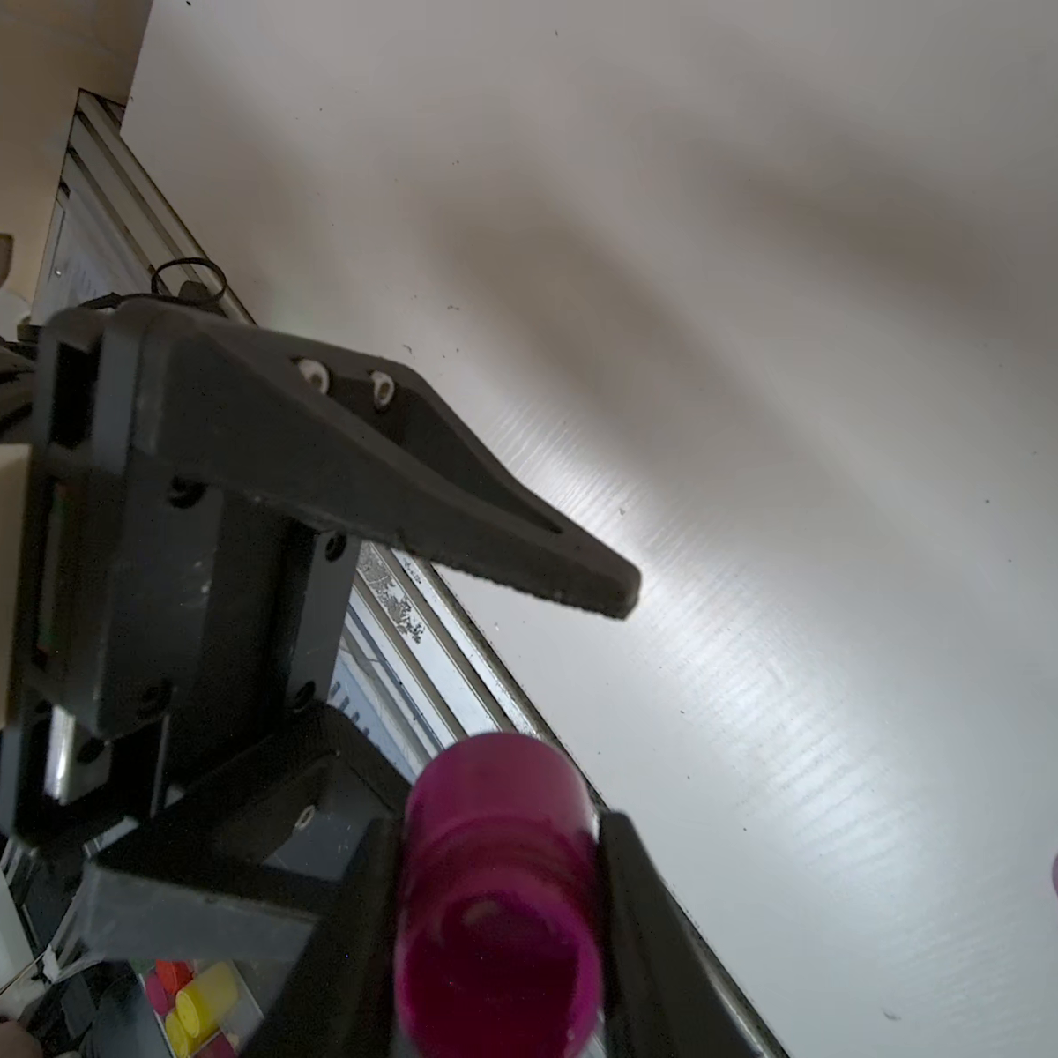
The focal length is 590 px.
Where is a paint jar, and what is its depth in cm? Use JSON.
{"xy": [496, 945], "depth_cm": 8.0}
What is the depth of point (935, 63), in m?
0.183
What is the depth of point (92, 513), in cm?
10.4
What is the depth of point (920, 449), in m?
0.196
